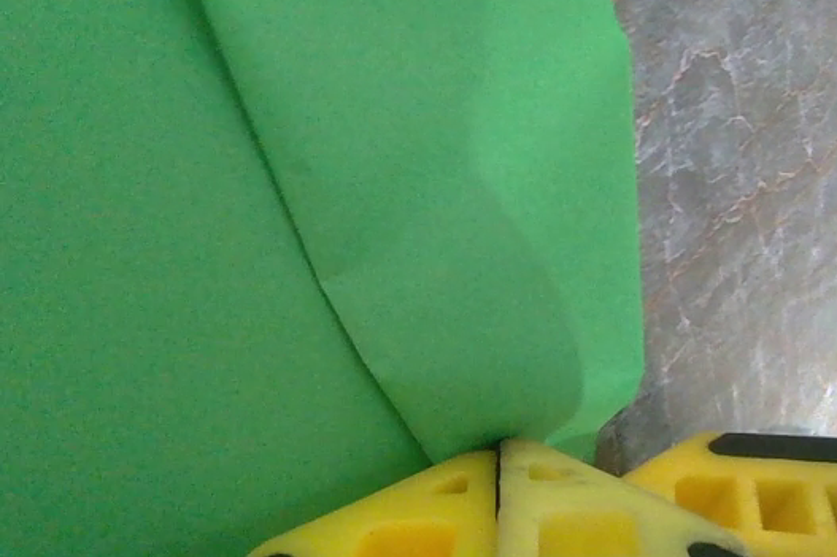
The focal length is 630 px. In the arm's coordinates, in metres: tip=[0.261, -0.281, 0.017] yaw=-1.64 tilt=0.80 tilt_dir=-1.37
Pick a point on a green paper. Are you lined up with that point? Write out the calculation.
Green paper: at (418, 32)
Going straight down, the gripper lands at: (482, 459)
Offset right in the picture ≈ -0.008 m
Offset up in the picture ≈ 0.064 m
Picture right, in the arm's axes = (cos(yaw), sin(yaw)) = (cos(-1.64), sin(-1.64)) = (-0.069, -0.998)
Picture up, in the arm's axes = (-sin(yaw), cos(yaw)) = (0.998, -0.069)
Move = offset right · picture right + offset up · picture up = -0.008 · (-0.069, -0.998) + 0.064 · (0.998, -0.069) = (0.064, 0.004) m
Goal = tip + move = (0.261, -0.281) + (0.064, 0.004) = (0.325, -0.277) m
Distance to move = √(0.064² + 0.004²) = 0.064 m
Lined up (within 0.02 m)? 0.064 ≥ 0.02, so no
